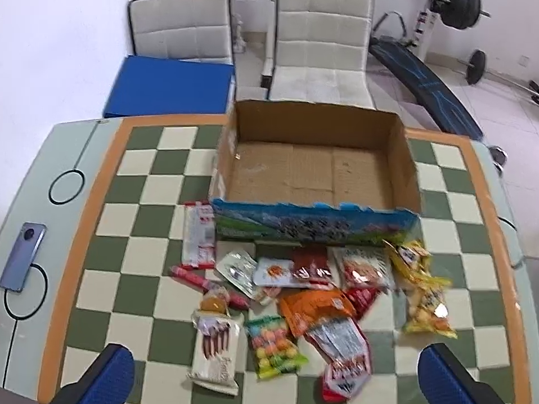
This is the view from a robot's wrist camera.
Could you tell me the width of the candy-ball bag at column 274, row 346?
A: 66 mm B: 123 mm C: 35 mm D: 229 mm
A
The candy-ball bag at column 274, row 346 is how far from the camera?
A: 1071 mm B: 324 mm C: 482 mm D: 719 mm
C
